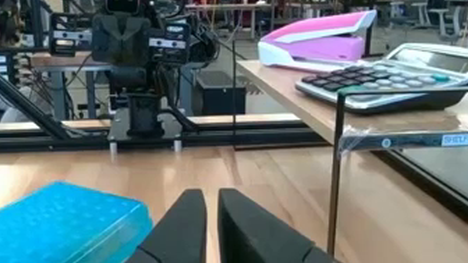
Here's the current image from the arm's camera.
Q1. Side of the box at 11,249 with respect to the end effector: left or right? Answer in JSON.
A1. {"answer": "left"}

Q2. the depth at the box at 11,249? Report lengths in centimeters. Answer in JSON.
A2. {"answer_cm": 36.0}

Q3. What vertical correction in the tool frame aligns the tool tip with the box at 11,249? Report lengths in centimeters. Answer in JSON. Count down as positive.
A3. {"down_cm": 15.7}

